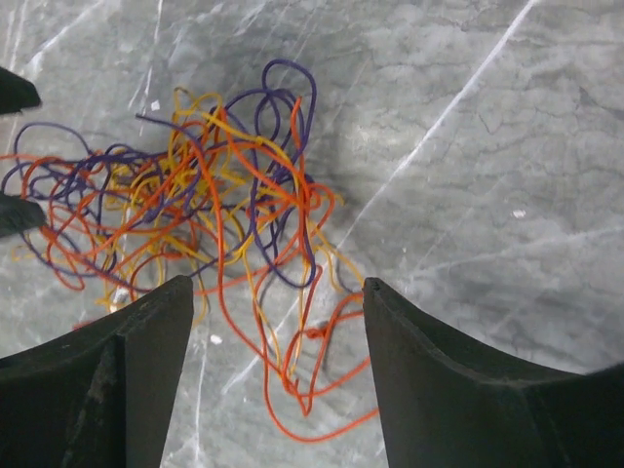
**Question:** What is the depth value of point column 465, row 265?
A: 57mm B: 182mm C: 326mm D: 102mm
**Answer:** B

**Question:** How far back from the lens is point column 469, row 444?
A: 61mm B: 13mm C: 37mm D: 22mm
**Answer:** A

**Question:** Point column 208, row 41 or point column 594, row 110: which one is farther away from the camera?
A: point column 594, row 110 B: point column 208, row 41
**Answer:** B

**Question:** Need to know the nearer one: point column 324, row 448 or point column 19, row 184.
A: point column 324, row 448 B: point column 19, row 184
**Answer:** A

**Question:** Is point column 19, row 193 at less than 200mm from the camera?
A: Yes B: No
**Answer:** B

